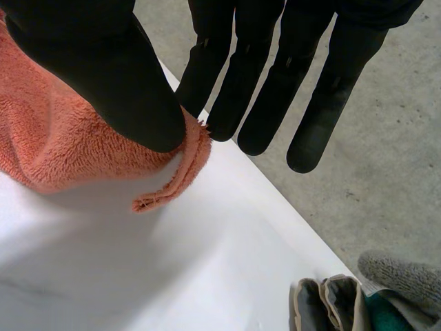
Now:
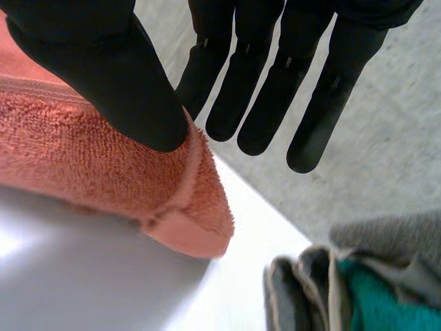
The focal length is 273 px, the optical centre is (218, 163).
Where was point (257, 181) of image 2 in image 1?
[289, 191]
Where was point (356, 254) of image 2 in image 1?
[384, 291]
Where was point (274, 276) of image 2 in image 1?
[300, 295]
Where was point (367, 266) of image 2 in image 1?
[394, 306]
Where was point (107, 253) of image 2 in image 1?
[159, 270]
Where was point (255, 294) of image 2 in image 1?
[280, 312]
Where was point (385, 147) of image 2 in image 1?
[428, 172]
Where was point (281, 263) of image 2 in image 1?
[307, 285]
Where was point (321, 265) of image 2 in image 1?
[347, 295]
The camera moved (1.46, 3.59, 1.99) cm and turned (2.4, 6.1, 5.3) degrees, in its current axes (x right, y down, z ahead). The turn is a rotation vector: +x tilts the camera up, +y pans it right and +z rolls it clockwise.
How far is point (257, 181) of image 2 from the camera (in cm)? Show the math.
Same point in image 1: (289, 191)
Lens distortion: small
With the camera's turn undone = (289, 191) rotated by (-2.4, -6.1, -5.3) degrees = (262, 197)
Shift in y = 197 - 181 = 16 px
Pixels from centre = 197 - 163 = 34 px
Depth = (focal length × move down - pixels from centre × move ahead) / shift = (273 × 3.59 - 34 × 1.99) / 16 = (980.07 - 67.66) / 16 = 912.41 / 16 = 57.0 cm
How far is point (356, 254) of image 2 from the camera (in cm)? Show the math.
Same point in image 1: (384, 291)
Lens distortion: small
With the camera's turn undone = (384, 291) rotated by (-2.4, -6.1, -5.3) degrees = (360, 283)
Shift in y = 283 - 254 = 29 px
Pixels from centre = 283 - 163 = 120 px
Depth = (focal length × move down - pixels from centre × move ahead) / shift = (273 × 3.59 - 120 × 1.99) / 29 = (980.07 - 238.8) / 29 = 741.27 / 29 = 25.6 cm
